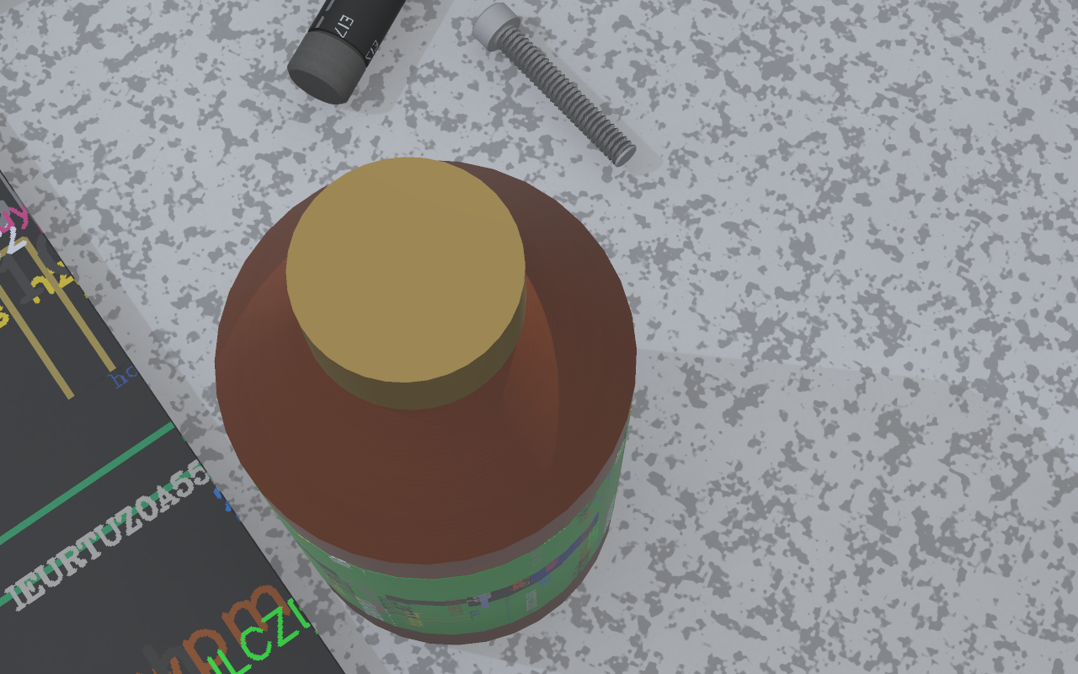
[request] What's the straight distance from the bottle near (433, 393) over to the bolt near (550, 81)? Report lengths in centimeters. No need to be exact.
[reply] 15
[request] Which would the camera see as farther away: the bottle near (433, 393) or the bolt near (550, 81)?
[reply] bolt
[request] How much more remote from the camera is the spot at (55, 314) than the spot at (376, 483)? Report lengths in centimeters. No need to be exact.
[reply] 10
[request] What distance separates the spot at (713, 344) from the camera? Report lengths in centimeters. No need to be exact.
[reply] 35
